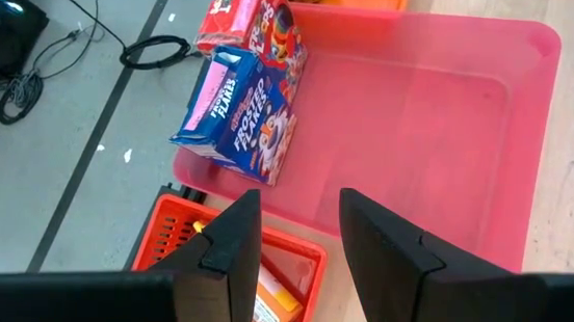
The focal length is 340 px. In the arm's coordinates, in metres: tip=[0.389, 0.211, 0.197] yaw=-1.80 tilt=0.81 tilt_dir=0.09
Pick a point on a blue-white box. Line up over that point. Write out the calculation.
Blue-white box: pixel (242, 122)
Where the gripper would land: (353, 252)
Offset right in the picture ≈ -0.059 m
Offset up in the picture ≈ 0.081 m
Picture right, in the arm's axes = (cos(yaw), sin(yaw)) = (cos(-1.80), sin(-1.80)) = (-0.227, -0.974)
Picture up, in the arm's axes = (-sin(yaw), cos(yaw)) = (0.974, -0.227)
Move = offset right × picture right + offset up × picture up = -0.059 × (-0.227, -0.974) + 0.081 × (0.974, -0.227) = (0.092, 0.039) m
New position = tip + move = (0.389, 0.211) + (0.092, 0.039) = (0.481, 0.250) m
Distance to move = √(0.092² + 0.039²) = 0.100 m
Lined up already (within 0.02 m)? 0.100 ≥ 0.02, so no
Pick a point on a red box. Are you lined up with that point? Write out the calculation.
Red box: pixel (255, 19)
Where the gripper would land: (353, 252)
Offset right in the picture ≈ -0.044 m
Offset up in the picture ≈ 0.154 m
Picture right, in the arm's axes = (cos(yaw), sin(yaw)) = (cos(-1.80), sin(-1.80)) = (-0.227, -0.974)
Picture up, in the arm's axes = (-sin(yaw), cos(yaw)) = (0.974, -0.227)
Move = offset right × picture right + offset up × picture up = -0.044 × (-0.227, -0.974) + 0.154 × (0.974, -0.227) = (0.160, 0.008) m
New position = tip + move = (0.389, 0.211) + (0.160, 0.008) = (0.549, 0.219) m
Distance to move = √(0.160² + 0.008²) = 0.160 m
Lined up (within 0.02 m)? 0.160 ≥ 0.02, so no
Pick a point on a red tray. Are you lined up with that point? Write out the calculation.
Red tray: pixel (176, 232)
Where the gripper would land: (353, 252)
Offset right in the picture ≈ -0.156 m
Offset up in the picture ≈ 0.020 m
Picture right, in the arm's axes = (cos(yaw), sin(yaw)) = (cos(-1.80), sin(-1.80)) = (-0.227, -0.974)
Picture up, in the arm's axes = (-sin(yaw), cos(yaw)) = (0.974, -0.227)
Move = offset right × picture right + offset up × picture up = -0.156 × (-0.227, -0.974) + 0.020 × (0.974, -0.227) = (0.055, 0.147) m
New position = tip + move = (0.389, 0.211) + (0.055, 0.147) = (0.444, 0.358) m
Distance to move = √(0.055² + 0.147²) = 0.157 m
Lined up (within 0.02 m)? 0.157 ≥ 0.02, so no
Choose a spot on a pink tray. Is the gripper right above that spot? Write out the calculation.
Pink tray: pixel (514, 65)
Where the gripper would land: (353, 252)
Offset right in the picture ≈ 0.141 m
Offset up in the picture ≈ 0.135 m
Picture right, in the arm's axes = (cos(yaw), sin(yaw)) = (cos(-1.80), sin(-1.80)) = (-0.227, -0.974)
Picture up, in the arm's axes = (-sin(yaw), cos(yaw)) = (0.974, -0.227)
Move = offset right × picture right + offset up × picture up = 0.141 × (-0.227, -0.974) + 0.135 × (0.974, -0.227) = (0.099, -0.168) m
New position = tip + move = (0.389, 0.211) + (0.099, -0.168) = (0.488, 0.043) m
Distance to move = √(0.099² + (-0.168)²) = 0.195 m
Lined up (within 0.02 m)? 0.195 ≥ 0.02, so no
